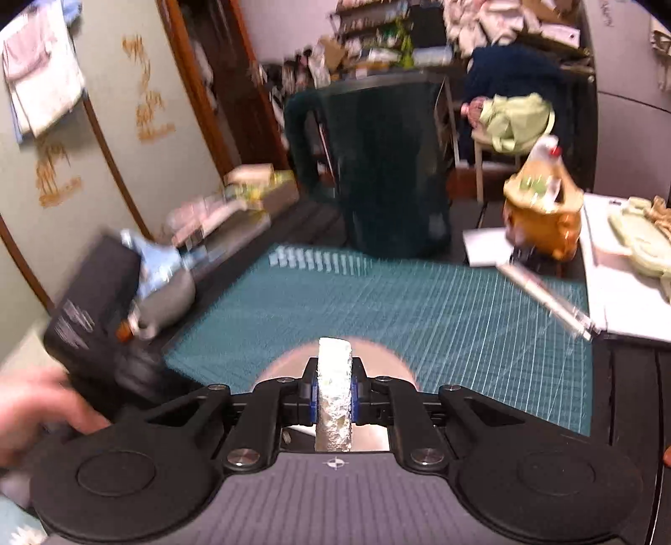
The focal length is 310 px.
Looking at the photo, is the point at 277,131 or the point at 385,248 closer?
the point at 385,248

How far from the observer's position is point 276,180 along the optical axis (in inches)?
23.04

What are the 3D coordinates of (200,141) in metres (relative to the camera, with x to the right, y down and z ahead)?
(-0.867, -0.961, 1.690)

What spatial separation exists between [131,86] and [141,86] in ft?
0.244

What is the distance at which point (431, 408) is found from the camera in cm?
8.3

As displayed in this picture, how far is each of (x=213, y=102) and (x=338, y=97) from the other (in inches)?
113.42

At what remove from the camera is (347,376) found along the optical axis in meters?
0.109

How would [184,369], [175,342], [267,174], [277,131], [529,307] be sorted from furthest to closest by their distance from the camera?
[277,131], [267,174], [175,342], [184,369], [529,307]

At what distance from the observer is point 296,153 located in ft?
1.292

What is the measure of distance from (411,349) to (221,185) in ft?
6.566

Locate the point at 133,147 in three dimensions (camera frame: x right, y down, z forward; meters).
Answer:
(-1.111, -0.796, 1.309)

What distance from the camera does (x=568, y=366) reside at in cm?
20.9

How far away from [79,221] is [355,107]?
1.559 meters

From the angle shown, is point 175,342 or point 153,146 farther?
point 153,146

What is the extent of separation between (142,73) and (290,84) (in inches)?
44.87

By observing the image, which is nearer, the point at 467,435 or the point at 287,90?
the point at 467,435

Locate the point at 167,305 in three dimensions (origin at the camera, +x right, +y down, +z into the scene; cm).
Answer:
(-22.8, 1.8, 37.8)

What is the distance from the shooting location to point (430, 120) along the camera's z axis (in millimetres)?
300

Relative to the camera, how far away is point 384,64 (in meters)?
1.513

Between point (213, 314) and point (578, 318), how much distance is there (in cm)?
43.0

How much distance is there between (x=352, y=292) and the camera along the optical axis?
1.177ft

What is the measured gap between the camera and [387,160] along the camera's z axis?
319mm

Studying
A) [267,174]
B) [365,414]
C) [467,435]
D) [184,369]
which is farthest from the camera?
[267,174]
